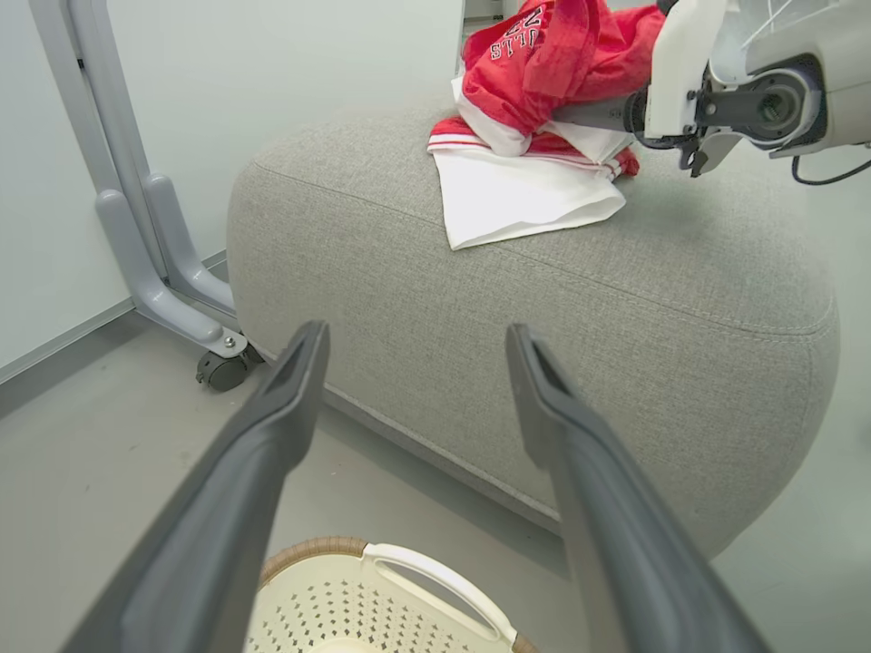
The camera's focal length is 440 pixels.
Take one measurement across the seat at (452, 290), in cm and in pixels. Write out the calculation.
Physical size ≈ 55.7 cm
Endpoints: (227, 231), (833, 390)
Size in pixels = √((833 − 227)² + (390 − 231)²) = 627 px
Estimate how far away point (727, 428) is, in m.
0.302
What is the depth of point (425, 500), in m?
0.561
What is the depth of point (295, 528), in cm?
52.0
